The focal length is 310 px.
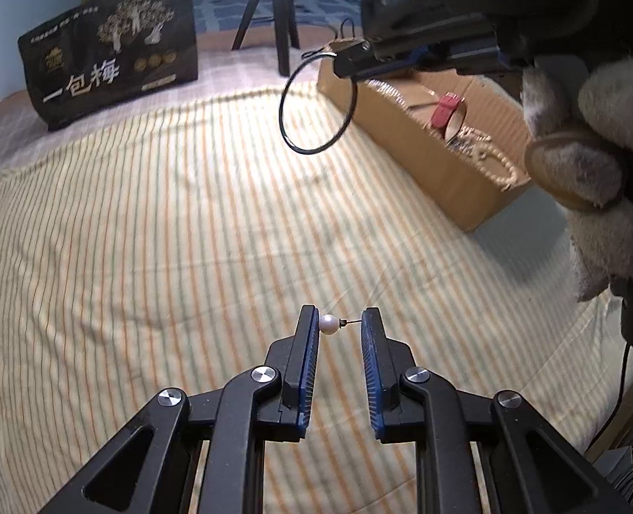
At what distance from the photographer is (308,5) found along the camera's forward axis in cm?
65.0

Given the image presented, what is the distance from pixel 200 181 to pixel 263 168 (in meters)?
0.057

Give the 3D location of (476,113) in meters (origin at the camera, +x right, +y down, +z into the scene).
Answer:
(0.205, -0.184, 0.325)

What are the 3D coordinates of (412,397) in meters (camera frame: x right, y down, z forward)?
(0.025, 0.039, 0.074)

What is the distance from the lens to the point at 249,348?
7.22 inches

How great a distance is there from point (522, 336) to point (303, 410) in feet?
0.706

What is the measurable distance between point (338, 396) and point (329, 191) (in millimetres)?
161

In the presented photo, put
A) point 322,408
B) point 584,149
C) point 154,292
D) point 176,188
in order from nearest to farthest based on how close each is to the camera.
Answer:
1. point 584,149
2. point 322,408
3. point 154,292
4. point 176,188

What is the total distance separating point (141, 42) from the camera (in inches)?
10.12

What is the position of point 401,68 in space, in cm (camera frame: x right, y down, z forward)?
(4.3, -9.7, 13.3)

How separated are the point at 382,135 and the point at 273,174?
11.3 cm

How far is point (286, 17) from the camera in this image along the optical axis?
0.317 metres

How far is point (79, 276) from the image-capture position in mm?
185

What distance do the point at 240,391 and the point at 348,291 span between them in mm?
143

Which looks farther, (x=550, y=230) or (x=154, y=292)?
(x=550, y=230)

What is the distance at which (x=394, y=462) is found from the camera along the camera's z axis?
153 millimetres

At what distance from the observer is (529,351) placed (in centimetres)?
19.7

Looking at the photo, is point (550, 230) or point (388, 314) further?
point (550, 230)

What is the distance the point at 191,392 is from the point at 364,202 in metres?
0.195

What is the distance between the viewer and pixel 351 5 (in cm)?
72.2

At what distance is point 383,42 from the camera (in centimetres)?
9.8

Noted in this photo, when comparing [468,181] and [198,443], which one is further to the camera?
[468,181]

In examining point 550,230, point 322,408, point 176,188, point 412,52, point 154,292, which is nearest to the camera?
point 412,52
